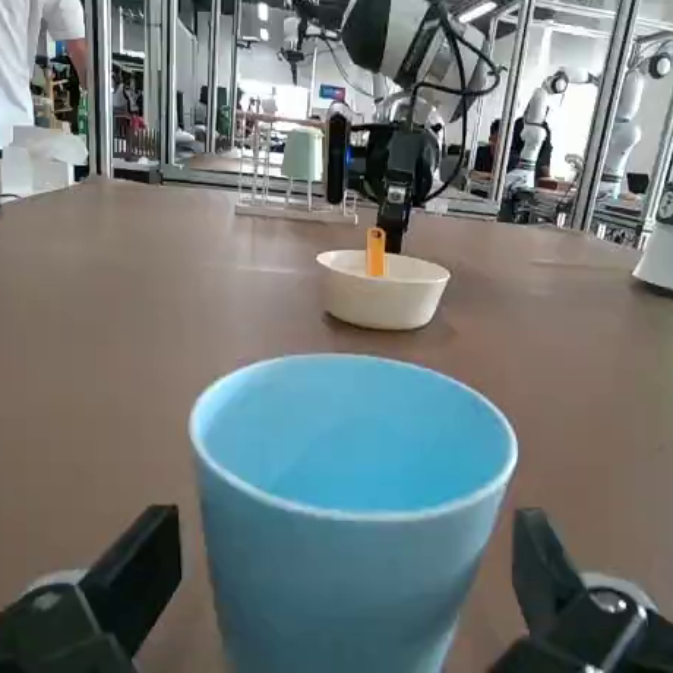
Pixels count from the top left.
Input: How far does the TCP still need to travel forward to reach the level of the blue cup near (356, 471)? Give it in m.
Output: 0.020m
